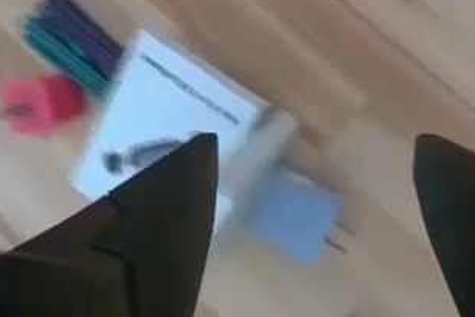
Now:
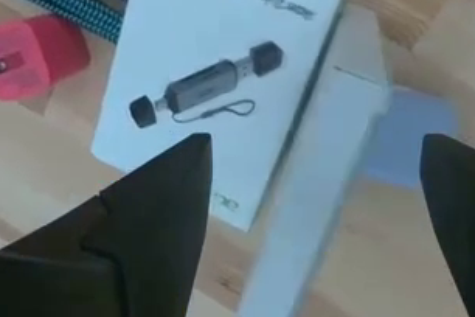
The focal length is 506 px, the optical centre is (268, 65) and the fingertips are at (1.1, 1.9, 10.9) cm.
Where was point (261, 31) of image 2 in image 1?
[202, 126]
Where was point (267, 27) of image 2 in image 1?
[207, 124]
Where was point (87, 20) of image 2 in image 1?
[86, 83]
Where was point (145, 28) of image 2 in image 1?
[123, 103]
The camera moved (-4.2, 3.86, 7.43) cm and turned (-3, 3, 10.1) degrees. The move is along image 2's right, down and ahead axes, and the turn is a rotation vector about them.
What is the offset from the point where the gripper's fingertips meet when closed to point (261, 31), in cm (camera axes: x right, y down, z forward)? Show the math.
Same point in image 1: (202, 126)
Lens distortion: small
Without the rotation = (202, 126) rotated by (3, -3, -10.1) degrees = (185, 113)
Shift in y = 113 - 31 = 82 px
Pixels from centre = 113 - 65 = 48 px
Depth = (focal length * move down - pixels from centre * move ahead) / shift = (506 * 3.86 - 48 * 7.43) / 82 = (1953.16 - 356.64) / 82 = 1596.52 / 82 = 19.5 cm
Right of the camera = (x - centre x) * depth / focal length = (261 - 268) * 19.5 / 506 = -0.3 cm
Down from the camera = (y - centre y) * depth / focal length = (31 - 65) * 19.5 / 506 = -1.3 cm
Offset = (right, down, depth) - fingertips = (-0.3, -1.3, 19.5) - (1.1, 1.9, 10.9) = (-1.4, -3.2, 8.6) cm
Between the fingers? no
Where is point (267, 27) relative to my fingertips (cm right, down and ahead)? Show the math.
Same point in image 1: (207, 124)
Lens distortion: small
Without the rotation = (207, 124) rotated by (3, -3, -10.1) degrees = (189, 110)
Shift in y = 110 - 27 = 83 px
Pixels from centre = 110 - 65 = 45 px
Depth = (focal length * move down - pixels from centre * move ahead) / shift = (506 * 3.86 - 45 * 7.43) / 83 = (1953.16 - 334.35) / 83 = 1618.81 / 83 = 19.5 cm
Right of the camera = (x - centre x) * depth / focal length = (267 - 268) * 19.5 / 506 = 0.0 cm
Down from the camera = (y - centre y) * depth / focal length = (27 - 65) * 19.5 / 506 = -1.5 cm
Offset = (right, down, depth) - fingertips = (0.0, -1.5, 19.5) - (1.1, 1.9, 10.9) = (-1.1, -3.4, 8.6) cm
Between the fingers? no
